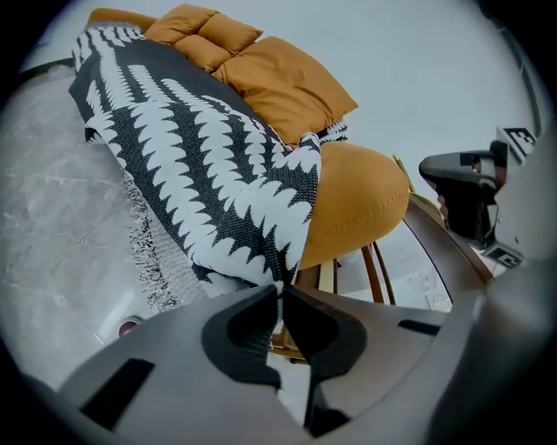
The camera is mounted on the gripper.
By what amount is pixel <396, 252> deeper than pixel <318, 109>? -> 30.1 centimetres
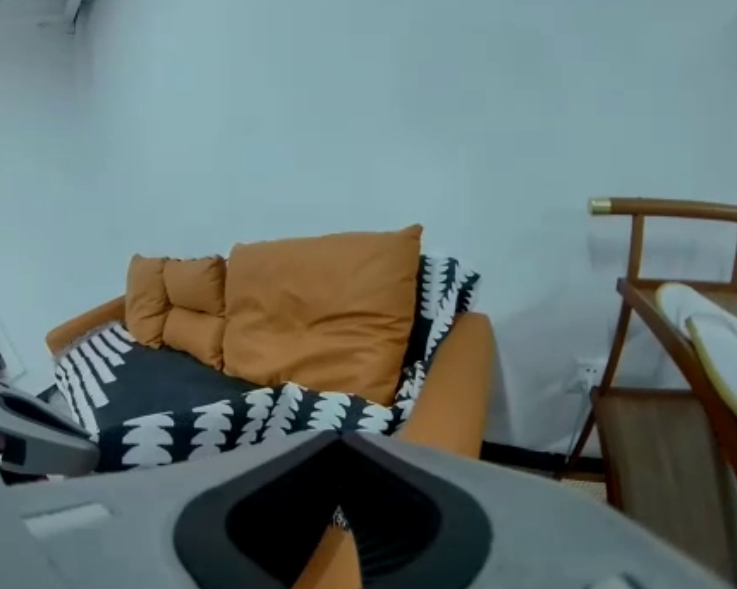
By what amount is pixel <557, 176> deeper than pixel <440, 399>? -> 7.6 centimetres
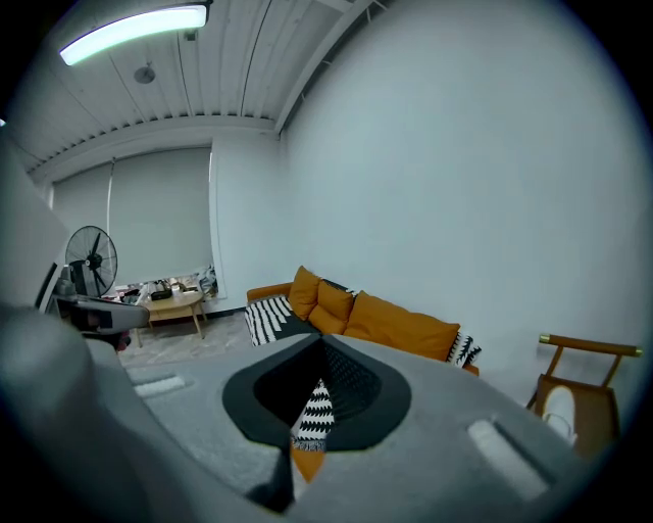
By what amount is pixel <287, 274> deeper than pixel <328, 241>? -> 90.8 centimetres
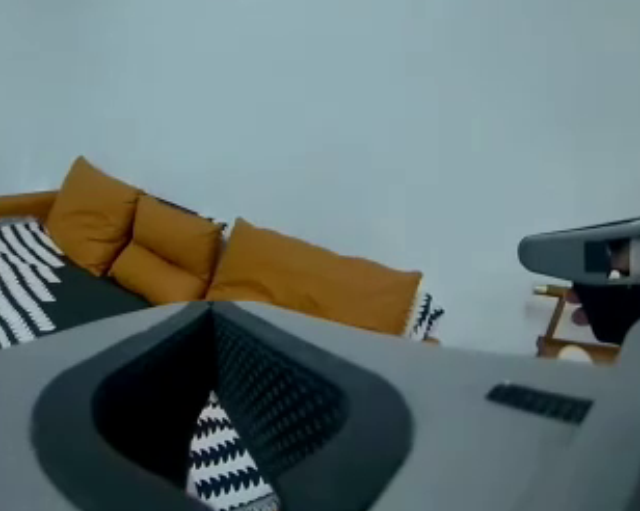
By what amount is pixel <94, 183> deeper than pixel <323, 356>? -> 94.6 centimetres
